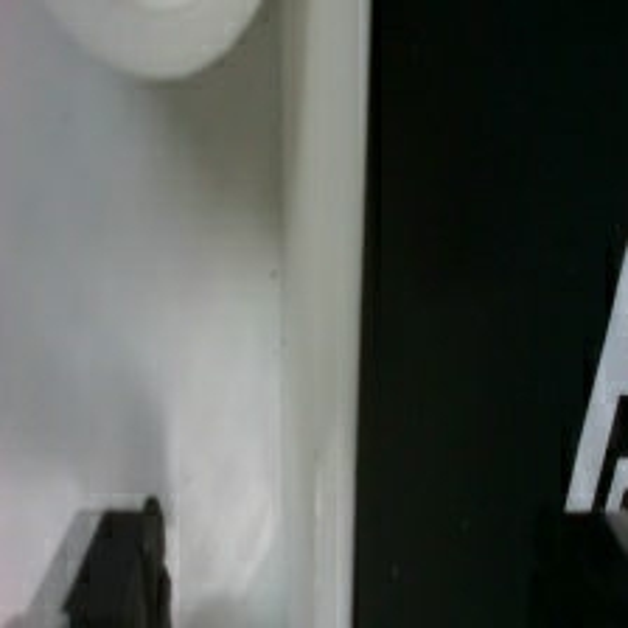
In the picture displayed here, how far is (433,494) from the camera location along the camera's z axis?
0.11m

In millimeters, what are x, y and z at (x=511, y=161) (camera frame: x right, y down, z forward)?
(43, -19, 100)

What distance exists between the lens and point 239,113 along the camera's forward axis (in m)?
0.08

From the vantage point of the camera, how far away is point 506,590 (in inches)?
5.18

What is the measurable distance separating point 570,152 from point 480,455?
47 millimetres

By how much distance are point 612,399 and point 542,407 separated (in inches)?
0.97

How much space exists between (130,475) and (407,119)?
6.8cm

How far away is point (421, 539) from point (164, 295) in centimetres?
6.9

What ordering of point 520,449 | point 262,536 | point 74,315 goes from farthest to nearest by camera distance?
1. point 520,449
2. point 262,536
3. point 74,315

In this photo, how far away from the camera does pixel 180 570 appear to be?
0.316 feet

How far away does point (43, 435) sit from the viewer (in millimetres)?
82

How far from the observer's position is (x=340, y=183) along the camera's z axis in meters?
0.09

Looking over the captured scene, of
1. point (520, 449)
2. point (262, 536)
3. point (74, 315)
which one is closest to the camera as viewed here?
point (74, 315)

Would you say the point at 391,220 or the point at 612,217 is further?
the point at 612,217

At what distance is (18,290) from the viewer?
0.08 metres

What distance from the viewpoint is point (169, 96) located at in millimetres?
76

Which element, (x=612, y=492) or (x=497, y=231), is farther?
(x=612, y=492)

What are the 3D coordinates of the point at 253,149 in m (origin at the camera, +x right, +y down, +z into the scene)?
(-0.012, -0.017, 0.082)

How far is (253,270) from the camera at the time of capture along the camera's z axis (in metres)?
0.09

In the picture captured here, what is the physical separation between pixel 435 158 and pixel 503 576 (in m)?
0.08

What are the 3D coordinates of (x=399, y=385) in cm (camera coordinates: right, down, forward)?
(1.7, 0.9, 9.2)

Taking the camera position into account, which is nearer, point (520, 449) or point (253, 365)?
point (253, 365)
